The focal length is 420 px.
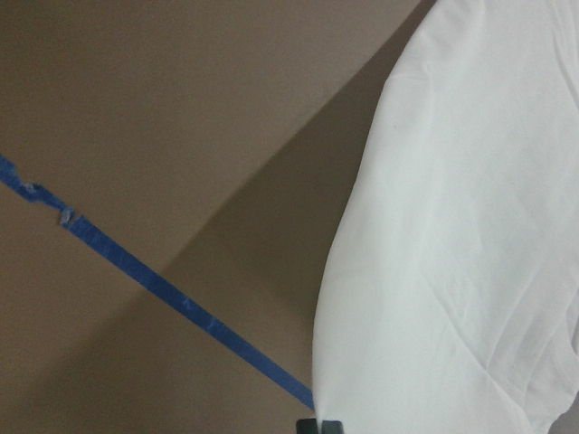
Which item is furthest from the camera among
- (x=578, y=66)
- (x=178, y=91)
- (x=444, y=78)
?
(x=578, y=66)

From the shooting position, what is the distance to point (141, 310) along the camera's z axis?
235 millimetres

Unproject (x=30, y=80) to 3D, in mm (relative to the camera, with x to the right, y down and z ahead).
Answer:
(-127, -68, 205)

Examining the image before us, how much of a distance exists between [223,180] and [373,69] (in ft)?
0.421

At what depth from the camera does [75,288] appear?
22.0 centimetres

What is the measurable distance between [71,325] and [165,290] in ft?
0.164

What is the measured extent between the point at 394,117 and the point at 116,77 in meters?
0.178

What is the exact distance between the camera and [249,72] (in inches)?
9.81

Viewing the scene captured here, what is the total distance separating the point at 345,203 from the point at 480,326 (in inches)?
6.57

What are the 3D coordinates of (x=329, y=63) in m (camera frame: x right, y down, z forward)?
(0.026, -0.100, 0.271)

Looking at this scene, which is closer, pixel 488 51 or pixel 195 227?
pixel 195 227

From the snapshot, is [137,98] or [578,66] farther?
[578,66]

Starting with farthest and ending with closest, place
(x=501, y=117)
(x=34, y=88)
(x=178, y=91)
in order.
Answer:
(x=501, y=117)
(x=178, y=91)
(x=34, y=88)

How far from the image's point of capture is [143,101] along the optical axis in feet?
0.744

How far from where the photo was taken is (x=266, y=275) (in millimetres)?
266

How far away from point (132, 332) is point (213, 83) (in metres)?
0.148

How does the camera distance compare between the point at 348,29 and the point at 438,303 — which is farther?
the point at 438,303

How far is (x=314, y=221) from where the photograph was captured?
277 millimetres

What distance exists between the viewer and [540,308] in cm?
37.9

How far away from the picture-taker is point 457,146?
0.315 metres

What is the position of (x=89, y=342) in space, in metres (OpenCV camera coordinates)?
(-0.107, 0.066, 0.225)

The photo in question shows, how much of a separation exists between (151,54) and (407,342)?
248 mm

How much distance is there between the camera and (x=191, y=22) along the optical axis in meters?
0.233
